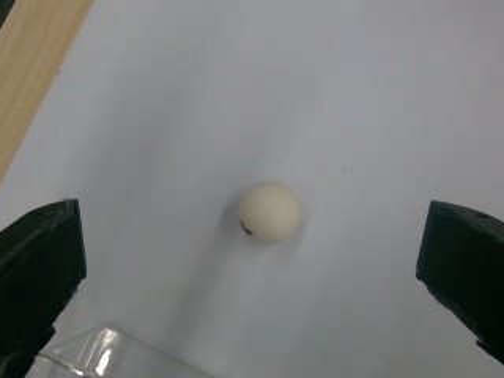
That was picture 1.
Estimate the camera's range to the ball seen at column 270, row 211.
~212 millimeters
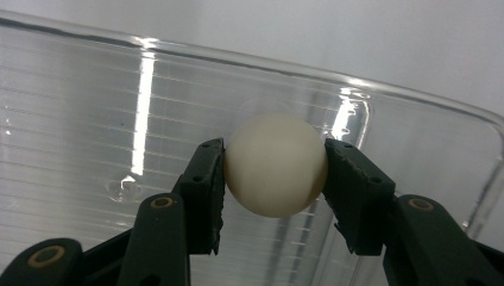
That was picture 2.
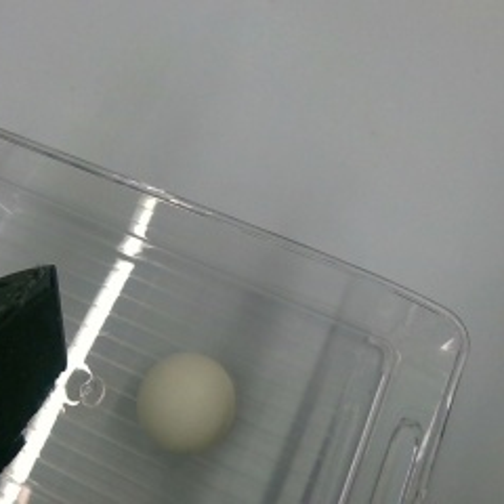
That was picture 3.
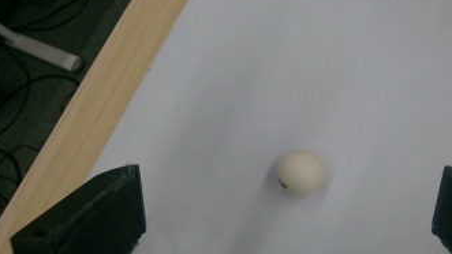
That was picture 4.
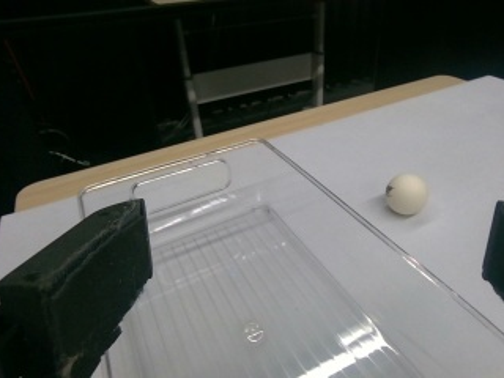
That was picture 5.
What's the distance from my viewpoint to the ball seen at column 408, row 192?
~323 millimeters
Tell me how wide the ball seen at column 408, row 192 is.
~40 millimeters
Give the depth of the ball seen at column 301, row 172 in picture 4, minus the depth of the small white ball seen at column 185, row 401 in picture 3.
58 millimeters
